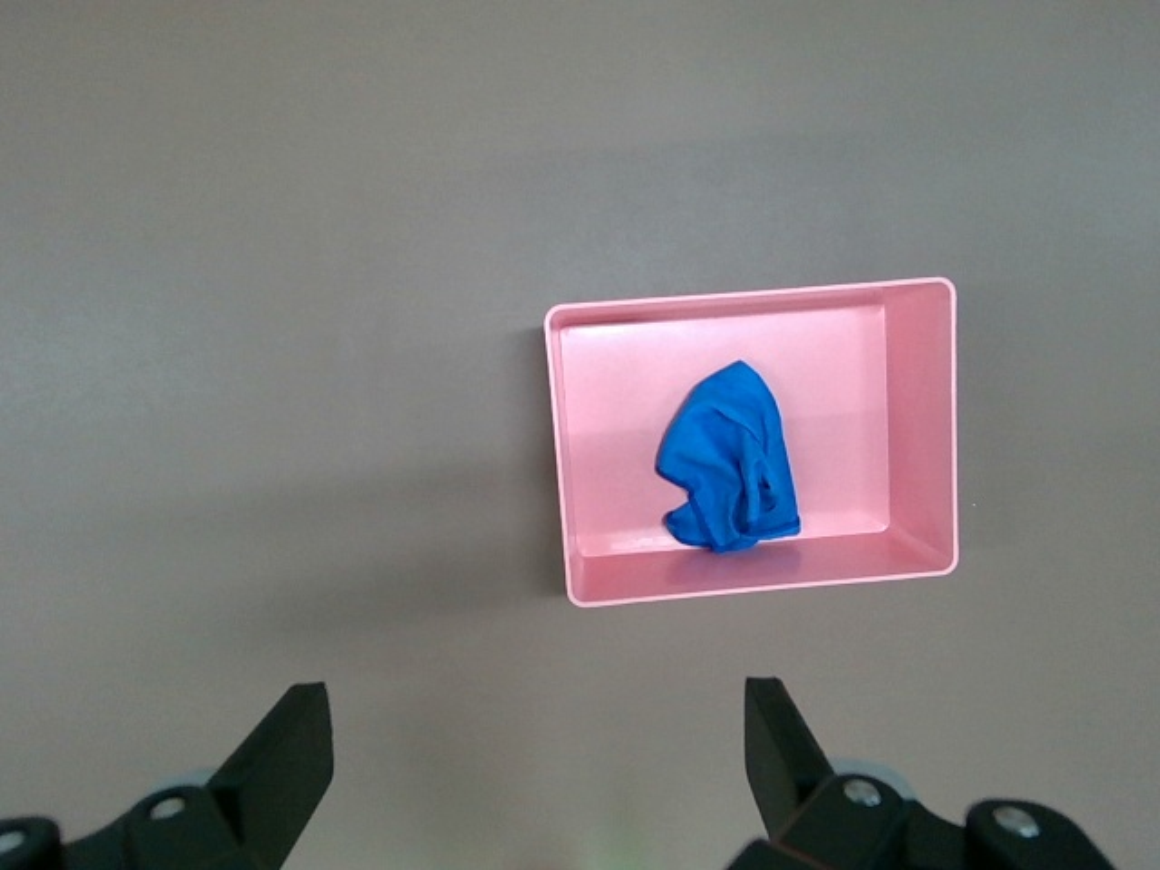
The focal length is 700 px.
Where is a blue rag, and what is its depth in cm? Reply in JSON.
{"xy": [722, 448], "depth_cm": 62.2}
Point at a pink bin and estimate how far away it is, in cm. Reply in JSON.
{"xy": [856, 357], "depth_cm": 64.5}
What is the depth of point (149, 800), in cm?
10.5
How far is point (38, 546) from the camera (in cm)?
64.7
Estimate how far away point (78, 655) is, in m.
0.663
